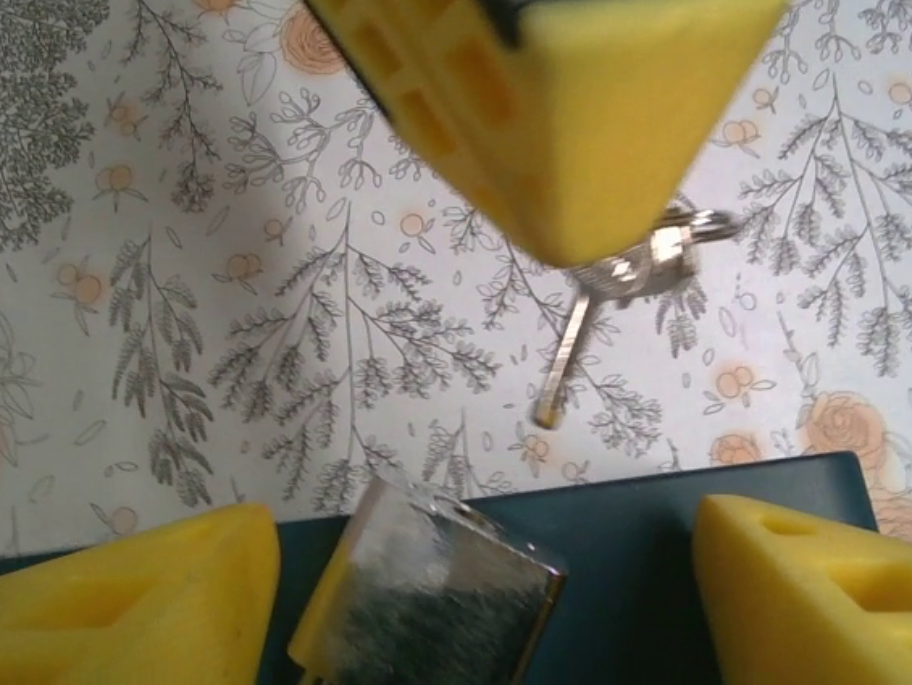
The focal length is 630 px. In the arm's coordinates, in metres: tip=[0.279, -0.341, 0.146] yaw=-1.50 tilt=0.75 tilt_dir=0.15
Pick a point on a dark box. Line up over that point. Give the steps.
Dark box: pixel (643, 538)
Where the gripper would land: (484, 528)
Error right in the image ≈ 0.025 m
Error up in the image ≈ -0.002 m
Image right, in the arm's axes = (cos(yaw), sin(yaw)) = (cos(-1.50), sin(-1.50)) = (0.071, -0.997)
Image up, in the arm's axes = (-sin(yaw), cos(yaw)) = (0.997, 0.071)
Move = error right × image right + error up × image up = 0.025 × (0.071, -0.997) + (-0.002) × (0.997, 0.071) = (0.000, -0.025) m
Goal = tip + move = (0.279, -0.341) + (0.000, -0.025) = (0.279, -0.366) m
Distance to move = √(0.000² + (-0.025)²) = 0.025 m
Lined up to begin with (within 0.02 m)? 0.025 ≥ 0.02, so no
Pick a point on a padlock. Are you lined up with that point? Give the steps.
Padlock: pixel (426, 596)
Where the gripper would land: (484, 528)
Error right in the image ≈ -0.009 m
Error up in the image ≈ -0.008 m
Image right, in the arm's axes = (cos(yaw), sin(yaw)) = (cos(-1.50), sin(-1.50)) = (0.071, -0.997)
Image up, in the arm's axes = (-sin(yaw), cos(yaw)) = (0.997, 0.071)
Move = error right × image right + error up × image up = -0.009 × (0.071, -0.997) + (-0.008) × (0.997, 0.071) = (-0.009, 0.008) m
Goal = tip + move = (0.279, -0.341) + (-0.009, 0.008) = (0.270, -0.333) m
Distance to move = √((-0.009)² + 0.008²) = 0.012 m
Lined up (within 0.02 m)? 0.012 < 0.02, so yes
